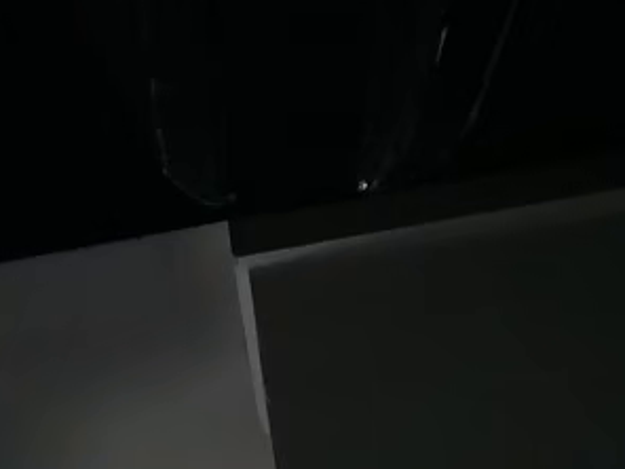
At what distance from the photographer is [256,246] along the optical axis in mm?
592

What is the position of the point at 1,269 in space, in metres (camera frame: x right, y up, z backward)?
(-0.245, -0.027, -0.636)

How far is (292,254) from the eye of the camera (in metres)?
0.579

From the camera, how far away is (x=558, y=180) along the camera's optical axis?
2.090 ft

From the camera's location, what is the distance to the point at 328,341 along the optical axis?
0.446 metres

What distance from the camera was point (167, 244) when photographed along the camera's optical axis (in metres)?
0.641

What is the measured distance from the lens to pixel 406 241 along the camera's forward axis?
1.898 ft

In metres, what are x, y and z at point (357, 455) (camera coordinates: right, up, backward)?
(0.018, -0.088, -0.334)

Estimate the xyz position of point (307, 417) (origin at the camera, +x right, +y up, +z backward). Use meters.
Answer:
(-0.003, -0.081, -0.368)

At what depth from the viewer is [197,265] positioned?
2.132 feet

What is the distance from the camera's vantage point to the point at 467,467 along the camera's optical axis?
1.050 ft

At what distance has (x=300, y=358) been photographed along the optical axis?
0.428 metres
